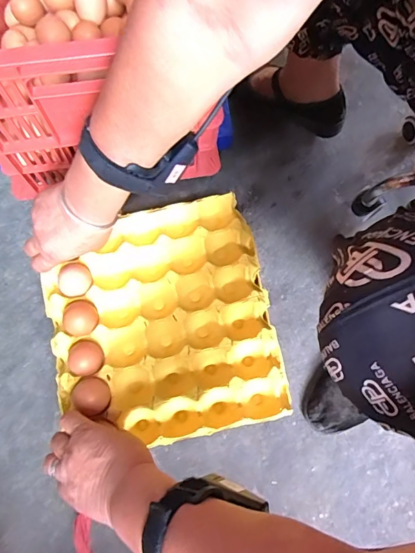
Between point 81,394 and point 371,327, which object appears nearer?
point 371,327

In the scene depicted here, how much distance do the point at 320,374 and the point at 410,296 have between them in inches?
18.66

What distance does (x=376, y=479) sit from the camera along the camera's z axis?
61.6cm

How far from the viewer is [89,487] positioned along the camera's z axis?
14.92 inches

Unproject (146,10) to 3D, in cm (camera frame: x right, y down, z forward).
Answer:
(-3.7, -16.2, 24.7)

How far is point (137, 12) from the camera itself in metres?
0.253

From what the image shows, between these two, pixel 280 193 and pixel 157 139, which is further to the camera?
pixel 280 193

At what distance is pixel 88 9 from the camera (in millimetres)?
564

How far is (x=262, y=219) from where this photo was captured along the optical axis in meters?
0.707

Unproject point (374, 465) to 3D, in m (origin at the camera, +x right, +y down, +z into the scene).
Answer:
(0.255, 0.287, 0.616)

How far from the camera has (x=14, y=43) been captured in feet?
1.894

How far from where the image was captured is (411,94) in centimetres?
45.9

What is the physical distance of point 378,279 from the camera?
212 millimetres

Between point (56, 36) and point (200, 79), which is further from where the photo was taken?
point (56, 36)

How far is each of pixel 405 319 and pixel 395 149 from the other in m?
0.671

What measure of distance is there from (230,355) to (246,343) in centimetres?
2.6

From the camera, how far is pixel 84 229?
0.431 m

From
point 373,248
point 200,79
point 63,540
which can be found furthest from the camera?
point 63,540

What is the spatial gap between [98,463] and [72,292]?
223 mm

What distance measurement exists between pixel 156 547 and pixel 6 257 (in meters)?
0.541

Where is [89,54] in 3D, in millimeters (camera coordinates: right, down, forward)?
(-104, -196, 357)

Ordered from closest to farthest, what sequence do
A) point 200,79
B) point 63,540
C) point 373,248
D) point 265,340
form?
point 373,248 < point 200,79 < point 265,340 < point 63,540

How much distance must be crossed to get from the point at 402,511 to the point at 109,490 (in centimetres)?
48.4
